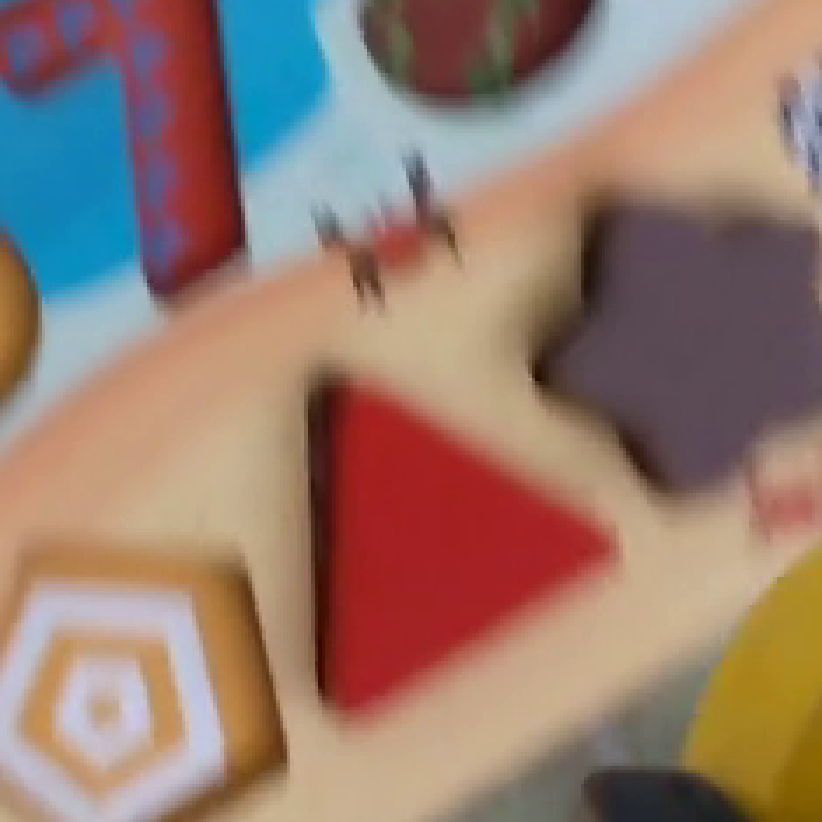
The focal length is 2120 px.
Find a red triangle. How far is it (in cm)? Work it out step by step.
Location: (424, 540)
Edges: (323, 693), (474, 453)
Span in pixels = √((474 − 323)² + (693 − 453)²) = 284 px
Actual span ≈ 3.1 cm
Distance from the camera = focal length × actual span ÷ span in pixels = 2120 × 3.1 ÷ 284 = 23.1 cm
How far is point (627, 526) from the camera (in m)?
0.240
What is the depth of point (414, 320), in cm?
23.7
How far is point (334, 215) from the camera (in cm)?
23.7
